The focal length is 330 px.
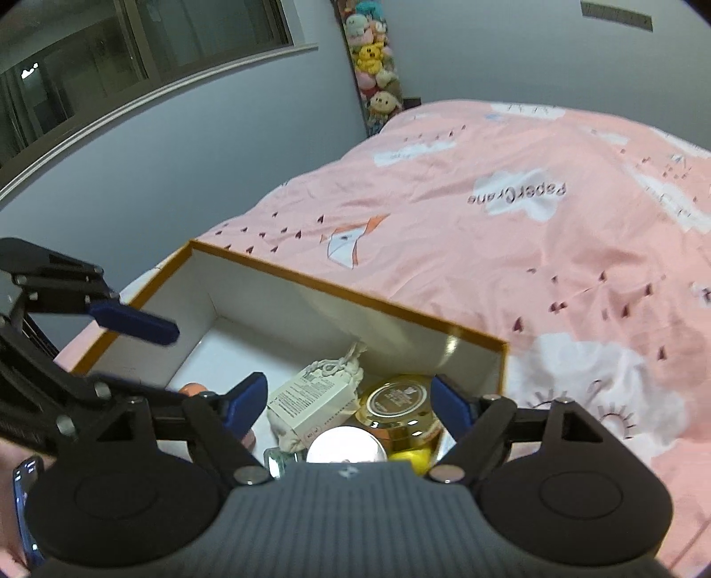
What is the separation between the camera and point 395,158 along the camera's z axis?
66.2 cm

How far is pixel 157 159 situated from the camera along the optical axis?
3.525 ft

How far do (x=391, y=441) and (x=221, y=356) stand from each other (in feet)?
0.661

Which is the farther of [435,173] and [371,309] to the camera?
[435,173]

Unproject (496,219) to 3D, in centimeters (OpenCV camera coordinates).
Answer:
(22.6, -12.4, 47.0)

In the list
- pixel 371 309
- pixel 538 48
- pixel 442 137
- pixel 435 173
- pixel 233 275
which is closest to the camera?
pixel 371 309

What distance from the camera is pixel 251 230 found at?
22.40 inches

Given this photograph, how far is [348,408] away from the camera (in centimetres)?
26.2

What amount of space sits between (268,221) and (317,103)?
142.9 cm

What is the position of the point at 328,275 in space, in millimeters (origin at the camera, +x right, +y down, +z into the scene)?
(-28, -32, 442)

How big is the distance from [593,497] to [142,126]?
1435mm

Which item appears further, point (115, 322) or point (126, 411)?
point (115, 322)

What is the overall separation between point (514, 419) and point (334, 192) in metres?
0.619

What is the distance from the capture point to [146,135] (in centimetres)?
100.0

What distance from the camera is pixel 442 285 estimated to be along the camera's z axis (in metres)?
0.352

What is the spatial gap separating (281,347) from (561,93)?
1.973 m

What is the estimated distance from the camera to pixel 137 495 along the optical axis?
43 mm

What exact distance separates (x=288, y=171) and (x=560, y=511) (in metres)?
1.799

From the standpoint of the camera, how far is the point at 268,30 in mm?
1361

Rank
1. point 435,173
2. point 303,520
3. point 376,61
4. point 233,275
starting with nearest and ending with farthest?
point 303,520, point 233,275, point 435,173, point 376,61

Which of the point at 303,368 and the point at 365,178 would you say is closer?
the point at 303,368

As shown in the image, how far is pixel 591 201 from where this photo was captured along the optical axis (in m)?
0.388

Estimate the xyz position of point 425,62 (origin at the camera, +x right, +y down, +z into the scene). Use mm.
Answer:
(458, -1443, 1627)
